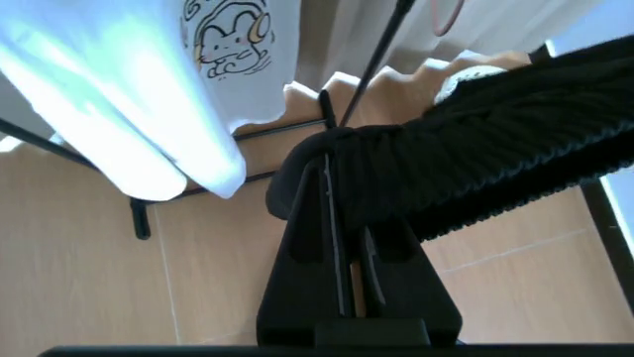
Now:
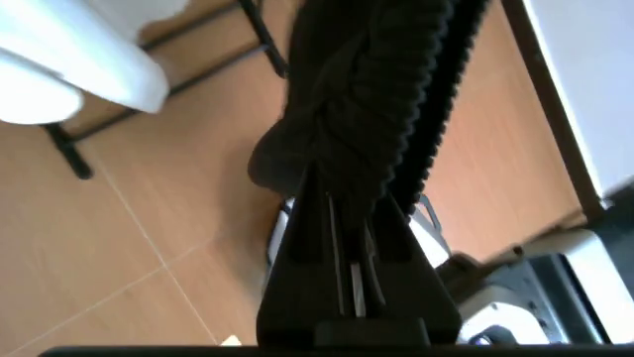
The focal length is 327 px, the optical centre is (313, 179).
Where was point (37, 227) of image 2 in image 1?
[82, 273]
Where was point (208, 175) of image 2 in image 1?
[252, 265]
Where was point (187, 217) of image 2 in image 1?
[218, 303]
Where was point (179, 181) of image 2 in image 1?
[223, 265]
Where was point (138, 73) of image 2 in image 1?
[229, 165]
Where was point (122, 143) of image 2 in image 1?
[186, 215]
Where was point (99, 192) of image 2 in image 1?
[148, 255]
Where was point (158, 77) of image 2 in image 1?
[241, 170]
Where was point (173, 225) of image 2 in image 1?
[202, 307]
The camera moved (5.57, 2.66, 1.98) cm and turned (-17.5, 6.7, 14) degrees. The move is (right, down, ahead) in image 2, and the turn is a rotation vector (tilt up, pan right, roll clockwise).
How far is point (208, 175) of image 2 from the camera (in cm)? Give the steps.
In image 1: (252, 265)
Lens distortion: small
Without the rotation = (252, 265) rotated by (17.5, -6.7, -14) degrees = (225, 182)
Disparity in x = 225 − 208 = 17 px
Pixels from centre = 225 − 313 = -88 px
Depth = (focal length × move right − pixels from centre × move ahead) / disparity = (327 × 5.57 − (-88) × 1.98) / 17 = (1821.39 − (-174.24)) / 17 = 1995.63 / 17 = 117.4 cm
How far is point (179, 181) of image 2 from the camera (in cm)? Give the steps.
In image 1: (223, 265)
Lens distortion: small
Without the rotation = (223, 265) rotated by (17.5, -6.7, -14) degrees = (197, 189)
Disparity in x = 197 − 179 = 18 px
Pixels from centre = 197 − 313 = -116 px
Depth = (focal length × move right − pixels from centre × move ahead) / disparity = (327 × 5.57 − (-116) × 1.98) / 18 = (1821.39 − (-229.68)) / 18 = 2051.07 / 18 = 113.9 cm
